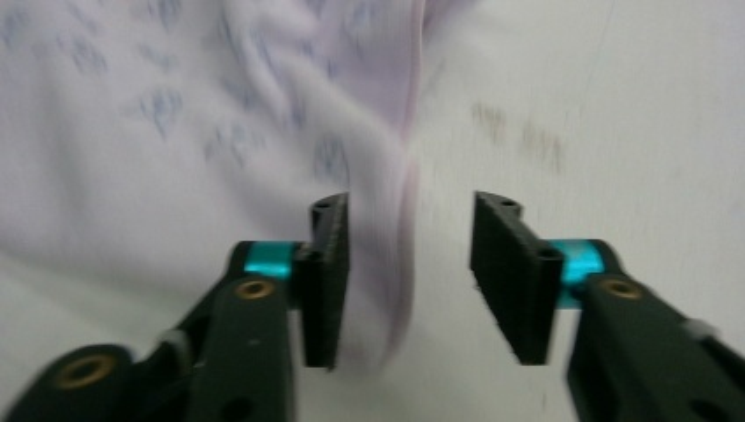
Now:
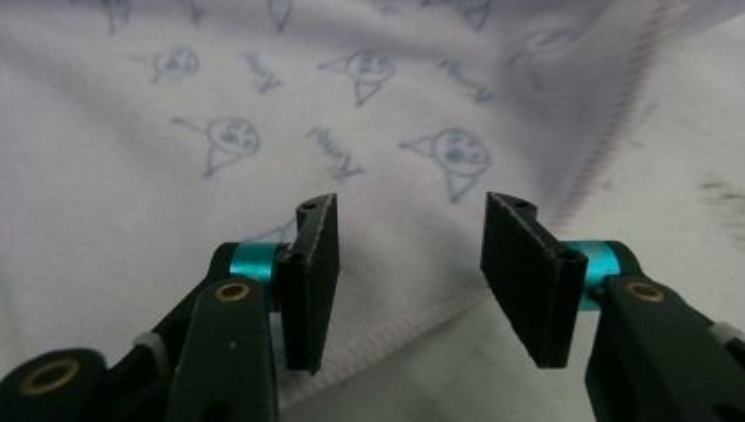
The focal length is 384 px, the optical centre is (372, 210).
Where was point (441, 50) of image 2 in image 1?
out of view
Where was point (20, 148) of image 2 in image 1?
out of view
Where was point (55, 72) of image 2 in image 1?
out of view
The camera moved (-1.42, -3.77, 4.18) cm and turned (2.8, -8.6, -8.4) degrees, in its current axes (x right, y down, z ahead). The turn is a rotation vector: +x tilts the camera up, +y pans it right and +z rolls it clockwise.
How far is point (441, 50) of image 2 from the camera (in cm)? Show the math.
Same point in image 1: out of view, so can't triangulate
Depth by eye ≈ 16.8 cm
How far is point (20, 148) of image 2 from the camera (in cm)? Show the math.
Same point in image 1: out of view, so can't triangulate
Depth by eye ≈ 14.2 cm
